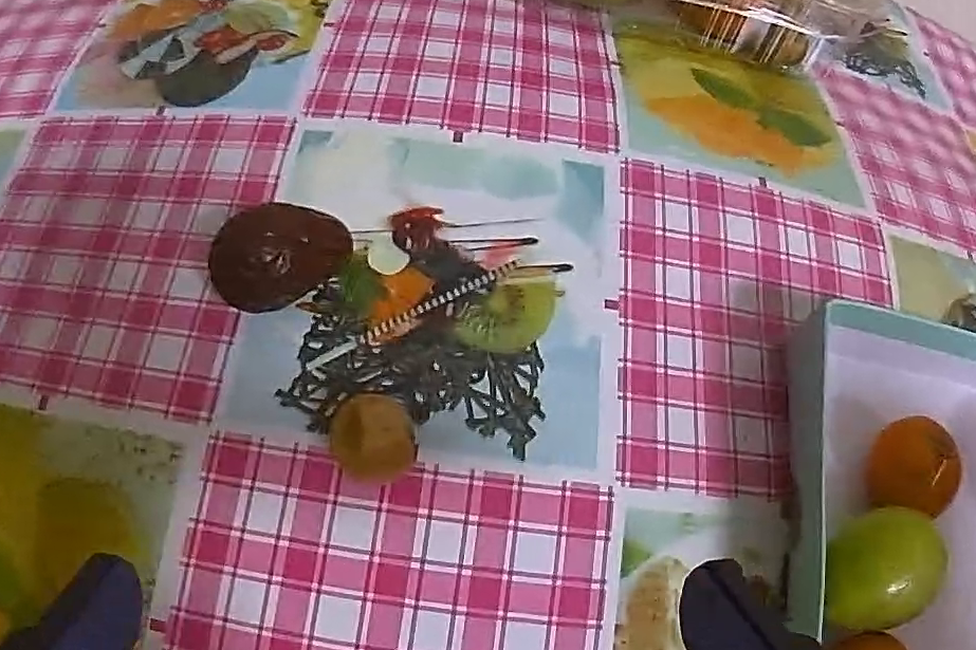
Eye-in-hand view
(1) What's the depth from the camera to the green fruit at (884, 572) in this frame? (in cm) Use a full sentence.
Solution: The distance between the camera and the green fruit at (884, 572) comes out to 13.8 centimetres.
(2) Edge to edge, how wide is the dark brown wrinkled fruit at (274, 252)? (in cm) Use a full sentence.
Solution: The dark brown wrinkled fruit at (274, 252) measures 4.2 centimetres across.
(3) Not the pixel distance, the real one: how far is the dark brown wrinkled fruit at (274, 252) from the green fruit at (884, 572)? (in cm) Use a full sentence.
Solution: The straight-line distance between the dark brown wrinkled fruit at (274, 252) and the green fruit at (884, 572) is 20.1 centimetres.
